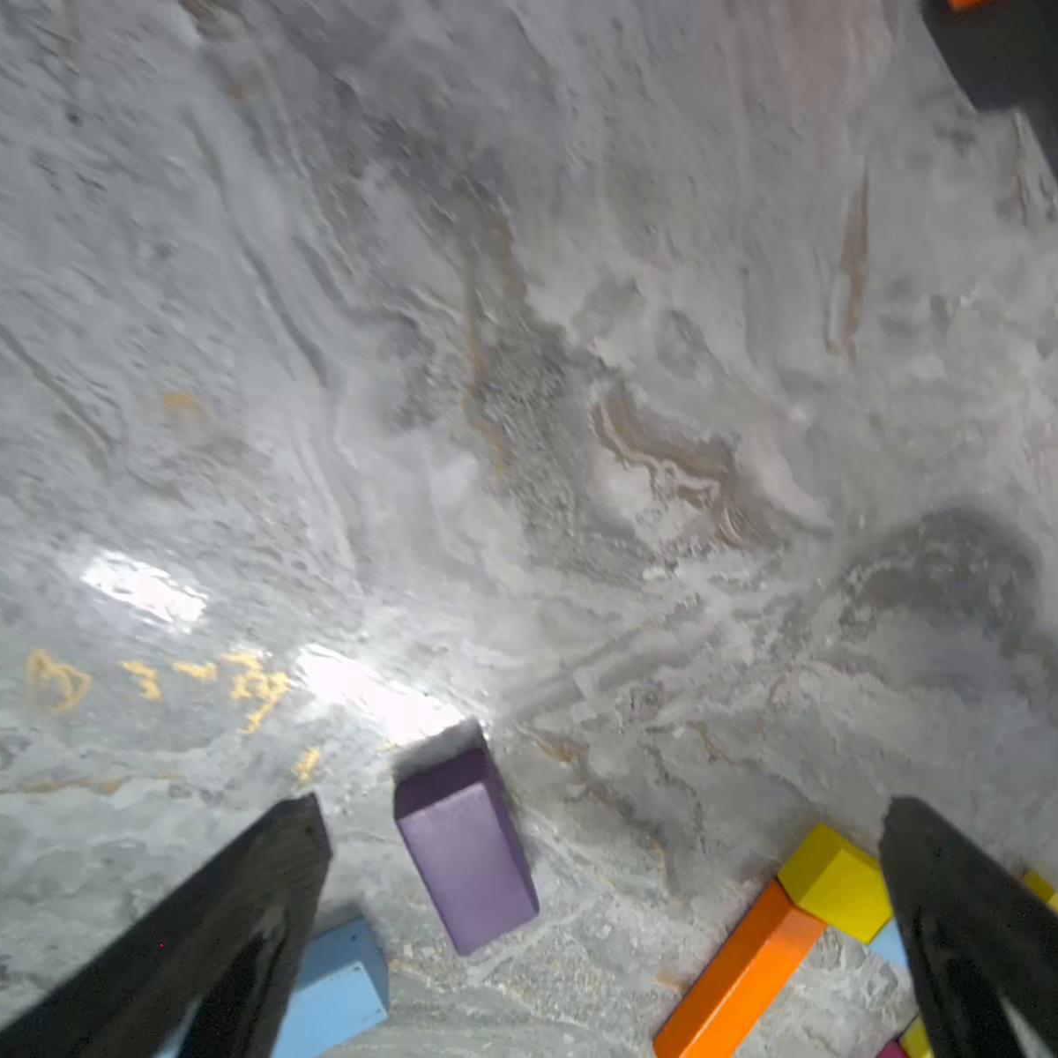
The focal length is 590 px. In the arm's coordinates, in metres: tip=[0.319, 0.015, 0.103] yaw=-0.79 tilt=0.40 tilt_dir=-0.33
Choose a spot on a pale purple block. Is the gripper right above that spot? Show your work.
Pale purple block: at (448, 802)
Spot straight below the gripper: (493, 590)
Gap right in the image: about -0.020 m
Gap up in the image: about -0.057 m
Image right, in the arm's axes = (cos(yaw), sin(yaw)) = (cos(-0.79), sin(-0.79)) = (0.704, -0.710)
Image up, in the arm's axes = (-sin(yaw), cos(yaw)) = (0.710, 0.704)
Move = gap right * image right + gap up * image up = -0.020 * (0.704, -0.710) + (-0.057) * (0.710, 0.704) = (-0.055, -0.026) m
Goal = tip + move = (0.319, 0.015) + (-0.055, -0.026) = (0.264, -0.011) m
Length of the move = sqrt((-0.055)^2 + (-0.026)^2) = 0.061 m
Lined up (within 0.02 m)? 0.061 >= 0.02, so no
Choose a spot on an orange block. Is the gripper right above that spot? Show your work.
Orange block: at (777, 935)
Spot straight below the gripper: (493, 590)
Gap right in the image: about 0.108 m
Gap up in the image: about -0.160 m
Image right, in the arm's axes = (cos(yaw), sin(yaw)) = (cos(-0.79), sin(-0.79)) = (0.704, -0.710)
Image up, in the arm's axes = (-sin(yaw), cos(yaw)) = (0.710, 0.704)
Move = gap right * image right + gap up * image up = 0.108 * (0.704, -0.710) + (-0.160) * (0.710, 0.704) = (-0.038, -0.189) m
Goal = tip + move = (0.319, 0.015) + (-0.038, -0.189) = (0.281, -0.174) m
Length of the move = sqrt((-0.038)^2 + (-0.189)^2) = 0.193 m
Lined up (within 0.02 m)? 0.193 >= 0.02, so no
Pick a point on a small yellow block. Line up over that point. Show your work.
Small yellow block: at (830, 875)
Spot straight below the gripper: (493, 590)
Gap right in the image: about 0.130 m
Gap up in the image: about -0.137 m
Image right, in the arm's axes = (cos(yaw), sin(yaw)) = (cos(-0.79), sin(-0.79)) = (0.704, -0.710)
Image up, in the arm's axes = (-sin(yaw), cos(yaw)) = (0.710, 0.704)
Move = gap right * image right + gap up * image up = 0.130 * (0.704, -0.710) + (-0.137) * (0.710, 0.704) = (-0.006, -0.189) m
Goal = tip + move = (0.319, 0.015) + (-0.006, -0.189) = (0.313, -0.174) m
Length of the move = sqrt((-0.006)^2 + (-0.189)^2) = 0.189 m
Lined up already (within 0.02 m)? 0.189 >= 0.02, so no
